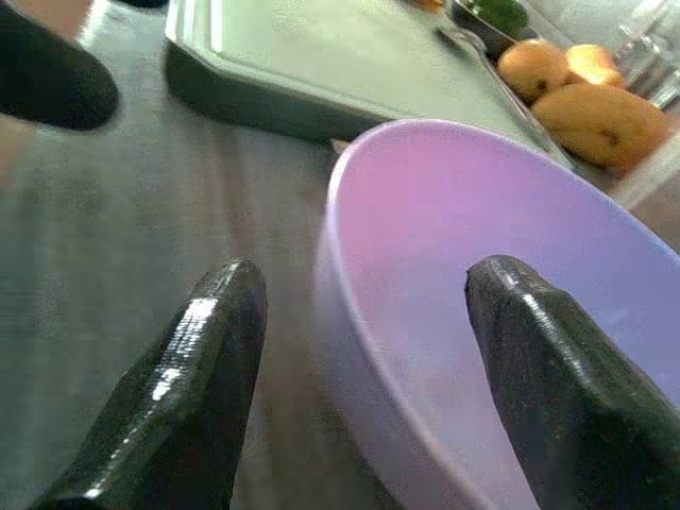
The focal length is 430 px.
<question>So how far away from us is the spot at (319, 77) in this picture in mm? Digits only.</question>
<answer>212</answer>
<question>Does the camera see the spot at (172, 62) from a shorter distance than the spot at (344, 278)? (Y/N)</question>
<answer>N</answer>
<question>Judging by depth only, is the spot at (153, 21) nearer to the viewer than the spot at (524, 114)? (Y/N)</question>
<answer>Y</answer>
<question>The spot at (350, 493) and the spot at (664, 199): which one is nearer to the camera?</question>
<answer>spot at (350, 493)</answer>
